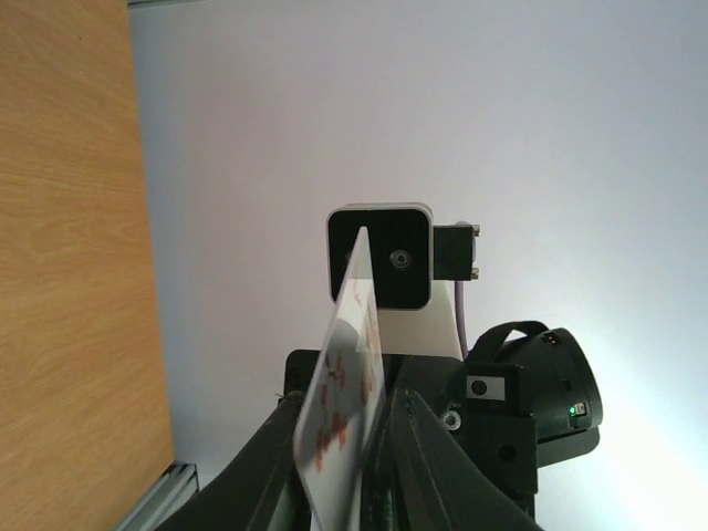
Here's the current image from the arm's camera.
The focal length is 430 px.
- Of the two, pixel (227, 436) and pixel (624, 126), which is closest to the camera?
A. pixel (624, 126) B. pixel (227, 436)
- A
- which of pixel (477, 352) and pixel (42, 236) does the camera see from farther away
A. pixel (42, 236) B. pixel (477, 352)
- A
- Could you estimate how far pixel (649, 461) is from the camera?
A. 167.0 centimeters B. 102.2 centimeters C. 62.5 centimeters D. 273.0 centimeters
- C
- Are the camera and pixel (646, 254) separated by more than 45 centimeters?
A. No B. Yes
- B
